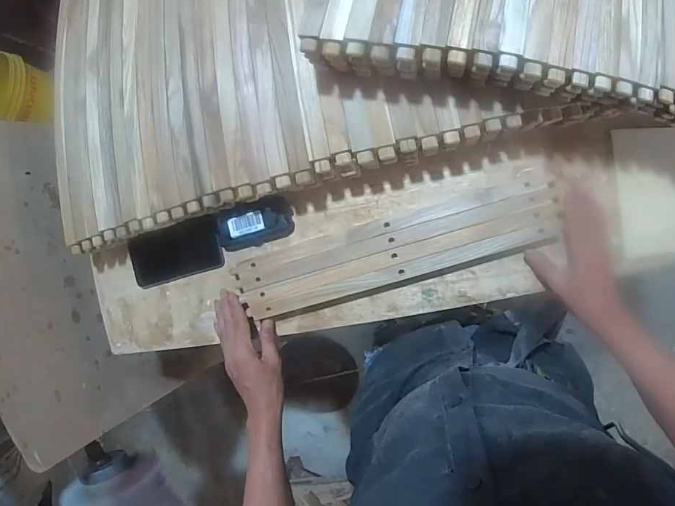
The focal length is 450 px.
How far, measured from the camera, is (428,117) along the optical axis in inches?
18.70

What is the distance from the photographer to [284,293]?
1.916ft

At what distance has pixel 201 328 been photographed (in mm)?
642

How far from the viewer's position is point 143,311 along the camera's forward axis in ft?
2.164

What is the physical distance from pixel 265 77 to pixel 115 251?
0.364 metres

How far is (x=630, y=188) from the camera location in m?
0.502

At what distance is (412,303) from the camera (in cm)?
57.4

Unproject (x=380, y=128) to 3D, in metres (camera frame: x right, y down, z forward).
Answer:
(0.045, -0.138, 0.486)

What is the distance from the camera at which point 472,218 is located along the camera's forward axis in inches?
21.02

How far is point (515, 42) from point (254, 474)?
22.04 inches

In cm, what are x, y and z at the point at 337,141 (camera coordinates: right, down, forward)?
(-0.2, -12.4, 49.5)

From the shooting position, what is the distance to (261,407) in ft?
1.793

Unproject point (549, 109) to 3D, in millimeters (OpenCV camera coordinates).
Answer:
(239, -168, 455)

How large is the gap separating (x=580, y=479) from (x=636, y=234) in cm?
41.5

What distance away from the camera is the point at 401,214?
55.2 centimetres

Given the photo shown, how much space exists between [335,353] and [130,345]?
893mm
